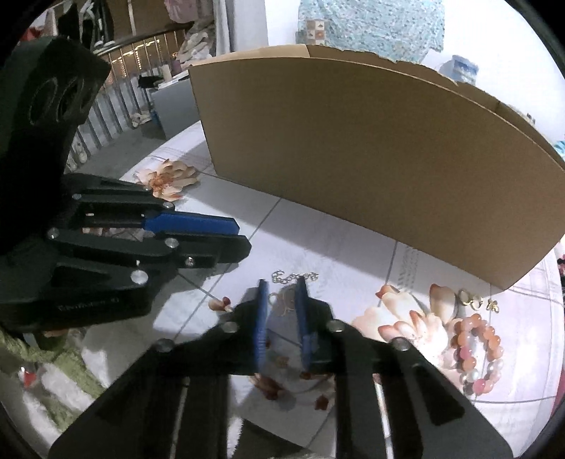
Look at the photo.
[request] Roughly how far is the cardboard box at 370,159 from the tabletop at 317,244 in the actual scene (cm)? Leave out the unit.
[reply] 6.8
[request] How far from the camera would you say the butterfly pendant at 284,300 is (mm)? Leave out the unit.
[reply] 127
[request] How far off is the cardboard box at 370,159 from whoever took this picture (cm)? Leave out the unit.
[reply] 11.0
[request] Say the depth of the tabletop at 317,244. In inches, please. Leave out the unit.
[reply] 5.9
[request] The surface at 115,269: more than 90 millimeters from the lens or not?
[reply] no
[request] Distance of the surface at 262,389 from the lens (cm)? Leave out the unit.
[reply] 9.4
